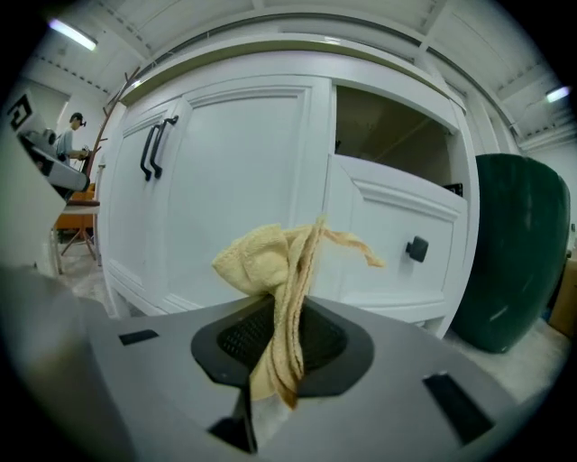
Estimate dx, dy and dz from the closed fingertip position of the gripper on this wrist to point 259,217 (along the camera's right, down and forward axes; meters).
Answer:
(-0.030, -0.067, 0.065)

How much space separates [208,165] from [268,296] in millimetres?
192

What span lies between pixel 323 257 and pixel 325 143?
0.477 feet

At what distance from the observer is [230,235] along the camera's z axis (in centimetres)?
17.6

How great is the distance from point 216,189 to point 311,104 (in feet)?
0.602

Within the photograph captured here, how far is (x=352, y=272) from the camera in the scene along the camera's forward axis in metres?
0.161

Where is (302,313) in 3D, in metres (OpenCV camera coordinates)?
(0.010, 0.061, 0.088)

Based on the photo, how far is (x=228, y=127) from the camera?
0.548ft

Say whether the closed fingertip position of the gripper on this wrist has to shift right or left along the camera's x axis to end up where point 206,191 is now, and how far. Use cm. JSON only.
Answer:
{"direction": "left", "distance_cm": 11.2}

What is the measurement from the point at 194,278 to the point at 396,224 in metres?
0.309

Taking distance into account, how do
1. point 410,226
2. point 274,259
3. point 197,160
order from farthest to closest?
point 197,160, point 410,226, point 274,259

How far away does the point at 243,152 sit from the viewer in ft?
0.550

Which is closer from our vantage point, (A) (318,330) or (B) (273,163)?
(A) (318,330)

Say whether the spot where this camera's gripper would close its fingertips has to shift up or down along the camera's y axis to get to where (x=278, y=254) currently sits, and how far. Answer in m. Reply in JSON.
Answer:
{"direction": "up", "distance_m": 0.034}

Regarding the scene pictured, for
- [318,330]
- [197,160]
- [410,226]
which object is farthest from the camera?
[197,160]

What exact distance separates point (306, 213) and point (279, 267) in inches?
3.48

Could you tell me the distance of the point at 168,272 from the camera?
0.629ft

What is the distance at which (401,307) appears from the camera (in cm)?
15.5

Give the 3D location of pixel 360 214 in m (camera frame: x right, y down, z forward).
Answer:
(0.089, -0.018, 0.158)

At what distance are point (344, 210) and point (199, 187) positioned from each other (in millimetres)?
204

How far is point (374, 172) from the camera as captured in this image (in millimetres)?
154

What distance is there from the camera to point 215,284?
18.4 cm

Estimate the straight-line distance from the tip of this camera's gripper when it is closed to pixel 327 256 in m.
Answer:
0.080

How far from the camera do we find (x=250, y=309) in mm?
73

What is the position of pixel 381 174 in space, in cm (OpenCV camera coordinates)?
(12.4, -7.2, 15.3)

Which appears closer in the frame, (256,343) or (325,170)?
(256,343)

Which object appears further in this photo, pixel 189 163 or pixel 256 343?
pixel 189 163
